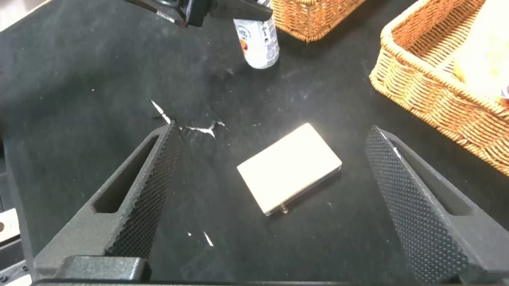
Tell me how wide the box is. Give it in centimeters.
6.4 centimeters.
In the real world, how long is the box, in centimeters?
9.6 centimeters.
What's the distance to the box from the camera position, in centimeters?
27.7 centimeters.
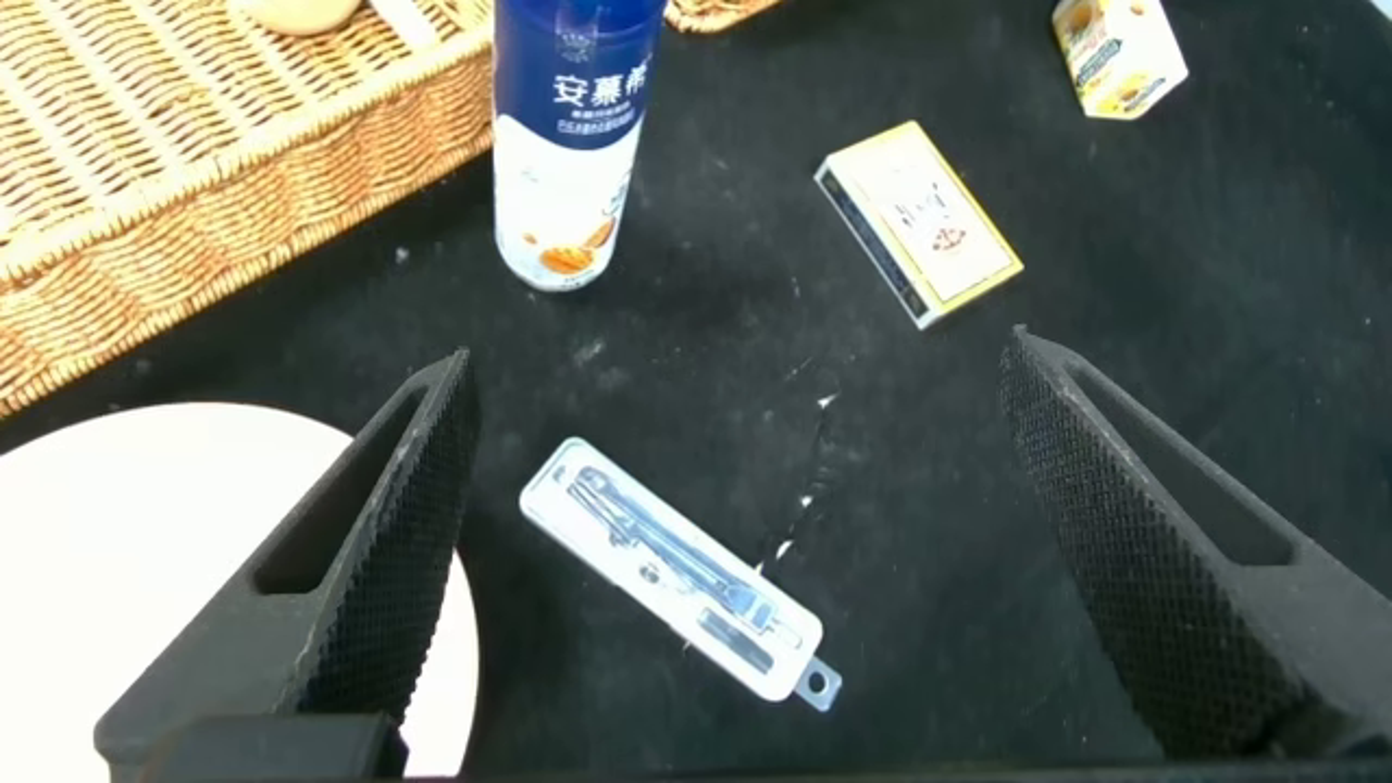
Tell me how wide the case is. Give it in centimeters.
3.6 centimeters.
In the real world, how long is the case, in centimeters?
12.6 centimeters.
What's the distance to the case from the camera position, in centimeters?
26.7 centimeters.
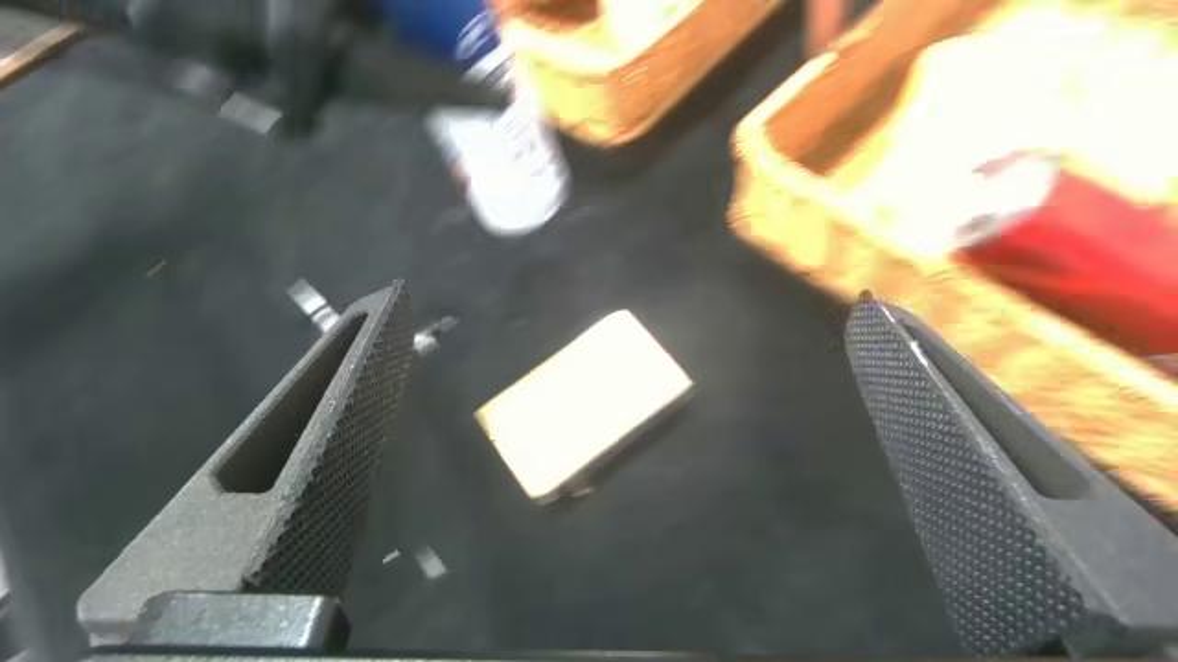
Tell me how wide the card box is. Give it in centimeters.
6.3 centimeters.
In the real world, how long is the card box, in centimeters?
10.6 centimeters.
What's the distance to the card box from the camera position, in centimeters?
32.5 centimeters.
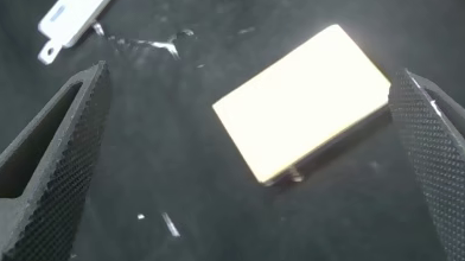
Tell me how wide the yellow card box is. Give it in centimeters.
6.1 centimeters.
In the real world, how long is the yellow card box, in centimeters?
9.8 centimeters.
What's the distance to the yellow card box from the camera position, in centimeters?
24.1 centimeters.
